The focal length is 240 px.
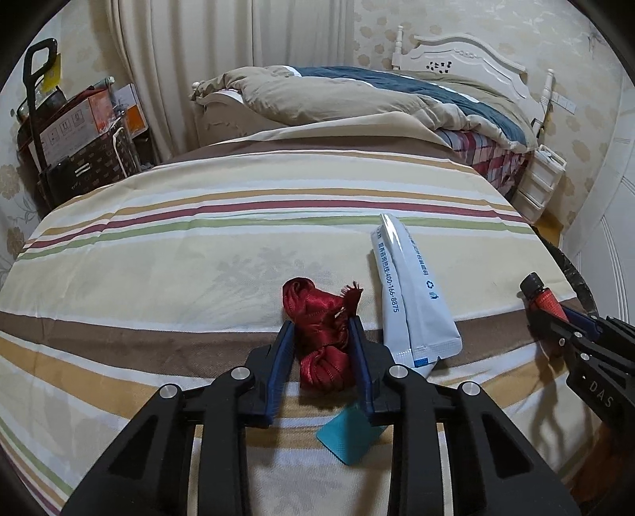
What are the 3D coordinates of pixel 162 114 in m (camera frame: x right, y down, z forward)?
(-1.080, -1.056, 1.177)

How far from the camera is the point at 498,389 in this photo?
0.336 feet

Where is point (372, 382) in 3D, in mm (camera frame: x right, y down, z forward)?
(17, 37, 71)

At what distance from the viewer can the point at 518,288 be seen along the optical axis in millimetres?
151

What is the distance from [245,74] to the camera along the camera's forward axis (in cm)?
70.0

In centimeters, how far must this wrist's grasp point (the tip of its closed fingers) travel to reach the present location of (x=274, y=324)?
2.5

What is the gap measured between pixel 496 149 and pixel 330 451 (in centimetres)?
111.1

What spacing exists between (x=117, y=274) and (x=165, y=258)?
50 mm

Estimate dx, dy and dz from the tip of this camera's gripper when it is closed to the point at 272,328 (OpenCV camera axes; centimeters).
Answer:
(-2.6, 0.0, 0.1)

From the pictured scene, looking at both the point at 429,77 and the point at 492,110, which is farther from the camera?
the point at 429,77

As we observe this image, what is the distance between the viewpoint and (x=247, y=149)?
28.2cm

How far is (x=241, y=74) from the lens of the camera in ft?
2.318

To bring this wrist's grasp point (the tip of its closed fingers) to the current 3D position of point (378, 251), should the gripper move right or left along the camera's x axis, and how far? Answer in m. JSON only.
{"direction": "right", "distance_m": 0.037}

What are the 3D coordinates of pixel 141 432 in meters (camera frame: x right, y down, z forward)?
(-0.049, 0.046, 0.041)

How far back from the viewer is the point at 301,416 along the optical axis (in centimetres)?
10.1

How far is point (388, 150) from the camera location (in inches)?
11.41

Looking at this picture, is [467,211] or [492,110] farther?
[492,110]

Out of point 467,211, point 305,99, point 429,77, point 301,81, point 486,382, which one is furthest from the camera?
point 429,77

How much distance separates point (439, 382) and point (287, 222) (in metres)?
0.155

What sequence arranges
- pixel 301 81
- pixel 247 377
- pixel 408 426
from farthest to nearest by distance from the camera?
1. pixel 301 81
2. pixel 247 377
3. pixel 408 426

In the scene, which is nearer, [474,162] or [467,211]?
[467,211]

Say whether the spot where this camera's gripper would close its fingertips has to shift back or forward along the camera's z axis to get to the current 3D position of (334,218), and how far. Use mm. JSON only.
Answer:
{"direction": "forward", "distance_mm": 65}

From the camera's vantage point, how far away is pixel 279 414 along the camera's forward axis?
10.1 cm

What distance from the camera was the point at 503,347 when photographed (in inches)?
4.74

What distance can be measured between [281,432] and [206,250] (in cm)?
13.5

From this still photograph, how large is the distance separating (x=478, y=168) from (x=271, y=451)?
0.931 meters

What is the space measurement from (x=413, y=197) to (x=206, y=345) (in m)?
0.217
